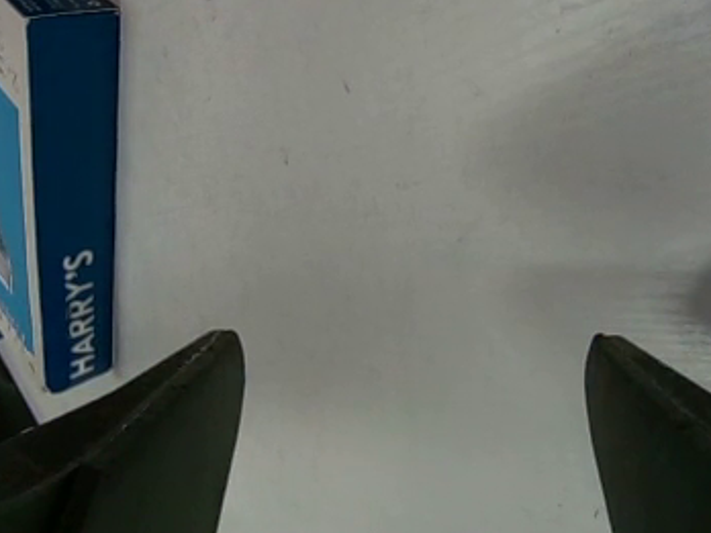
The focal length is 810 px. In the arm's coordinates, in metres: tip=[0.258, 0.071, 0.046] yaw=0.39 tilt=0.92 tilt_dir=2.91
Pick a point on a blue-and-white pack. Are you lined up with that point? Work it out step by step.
Blue-and-white pack: pixel (21, 31)
Spot straight below the gripper: (545, 268)
Error right in the image ≈ -0.199 m
Error up in the image ≈ 0.034 m
Image right, in the arm's axes = (cos(yaw), sin(yaw)) = (cos(0.39), sin(0.39)) = (0.925, 0.380)
Image up, in the arm's axes = (-sin(yaw), cos(yaw)) = (-0.380, 0.925)
Move = error right · image right + error up · image up = -0.199 · (0.925, 0.380) + 0.034 · (-0.380, 0.925) = (-0.197, -0.044) m
Goal = tip + move = (0.258, 0.071) + (-0.197, -0.044) = (0.061, 0.027) m
Length of the move = √((-0.197)² + (-0.044)²) = 0.202 m
Lined up (within 0.02 m)? 0.202 ≥ 0.02, so no
